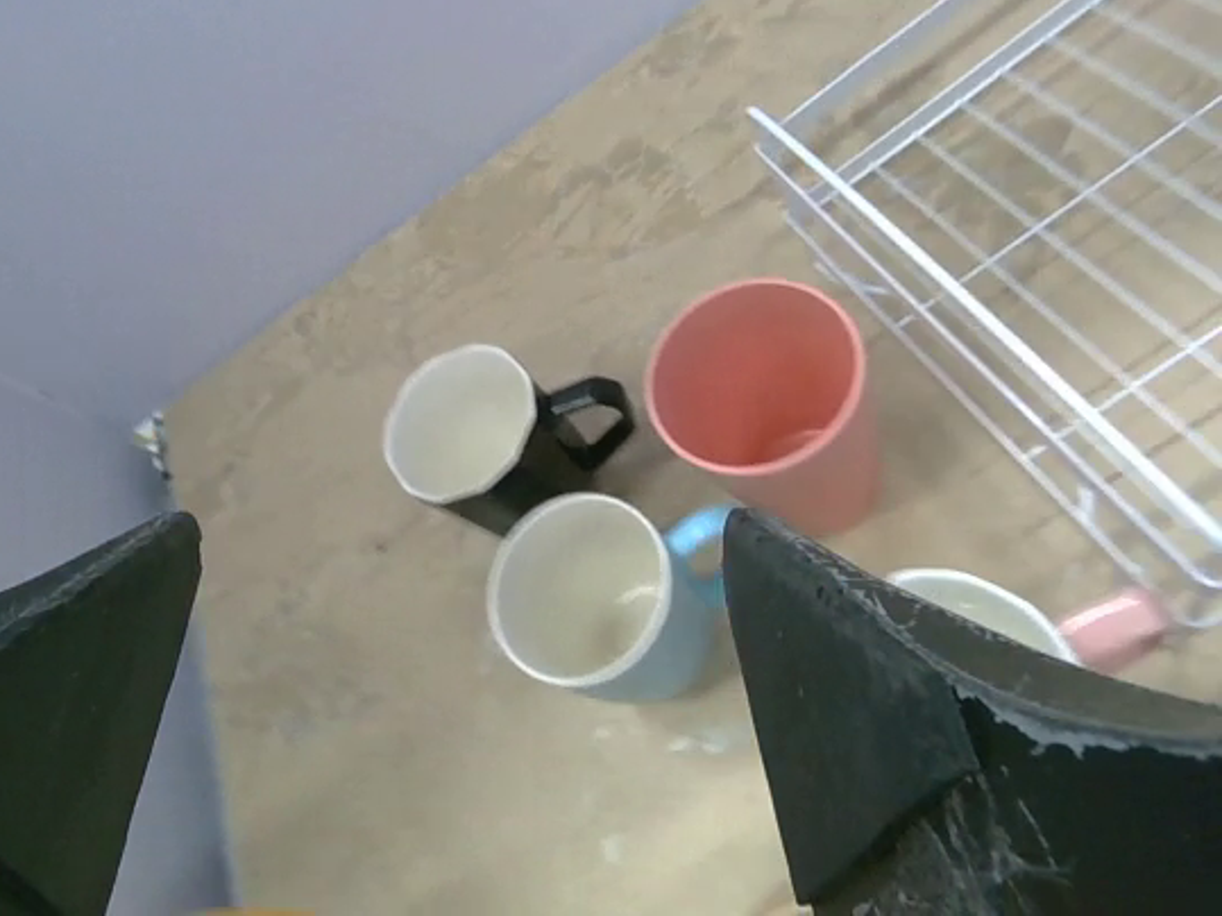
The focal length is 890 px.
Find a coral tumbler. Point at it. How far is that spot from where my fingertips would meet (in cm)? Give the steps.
Where the fingertips would meet: at (458, 528), depth ≈ 14.8 cm
Coral tumbler: at (765, 397), depth ≈ 41.6 cm
Ahead = object depth − fingertip depth = 41.6 − 14.8 = 26.8 cm
Right of the fingertips ≈ 12.9 cm
Down from the fingertips ≈ -1.6 cm
Distance = √(ahead² + right² + down²) = √(26.8² + 12.9² + (-1.6)²) = 29.8 cm
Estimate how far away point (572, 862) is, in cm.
42.3
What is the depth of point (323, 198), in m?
0.67
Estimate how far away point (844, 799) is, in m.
0.10
